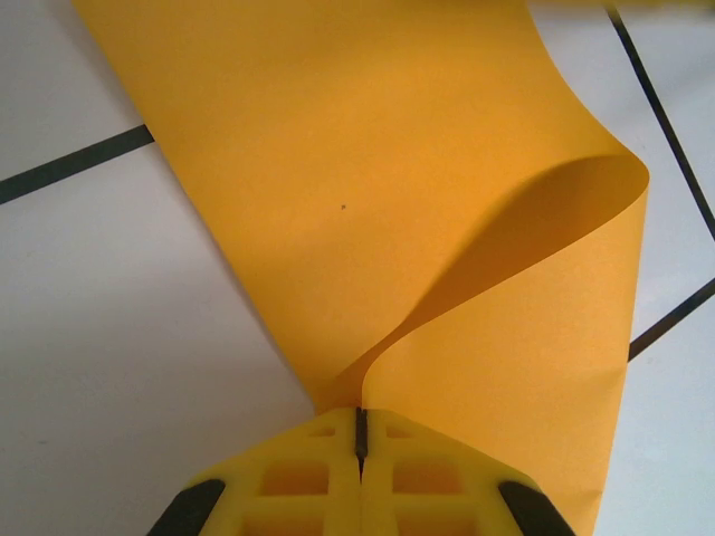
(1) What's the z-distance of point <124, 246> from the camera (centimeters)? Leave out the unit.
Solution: 8.6
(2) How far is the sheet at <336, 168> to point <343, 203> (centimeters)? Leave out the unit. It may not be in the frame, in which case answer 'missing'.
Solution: 0.8
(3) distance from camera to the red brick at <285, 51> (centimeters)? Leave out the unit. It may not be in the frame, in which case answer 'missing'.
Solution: missing
